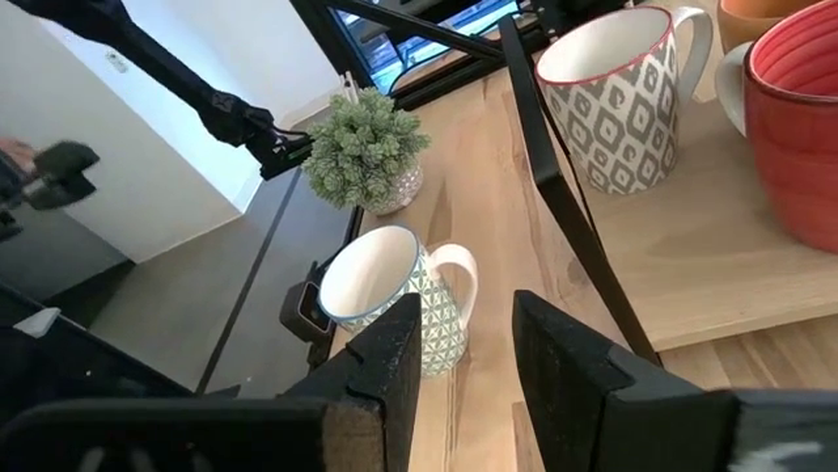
Q1. How big is the sideways gap from the hand to the diamond mug at 616,92, and which way? Roughly is fine.
A1. Right 102 mm.

Q2. To aim the TCP right at the diamond mug at 616,92, is that up or down in the image?
A2. Up.

Q3. How far should the end effector advance along its axis to be level with the diamond mug at 616,92? Roughly is fine.
A3. 171 mm.

